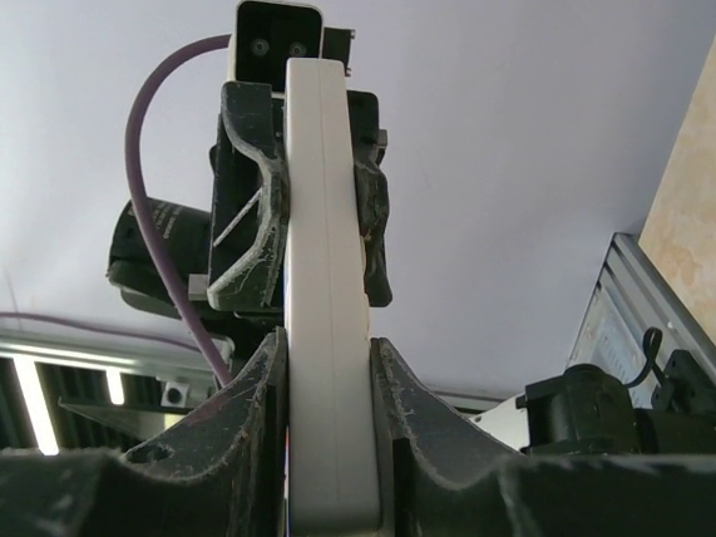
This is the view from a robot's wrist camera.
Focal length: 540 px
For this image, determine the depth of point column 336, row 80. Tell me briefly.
The z-distance from the camera to point column 336, row 80 is 176 mm.
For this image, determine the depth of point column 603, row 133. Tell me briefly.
The z-distance from the camera to point column 603, row 133 is 613 mm.
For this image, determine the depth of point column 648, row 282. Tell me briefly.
The z-distance from the camera to point column 648, row 282 is 578 mm.
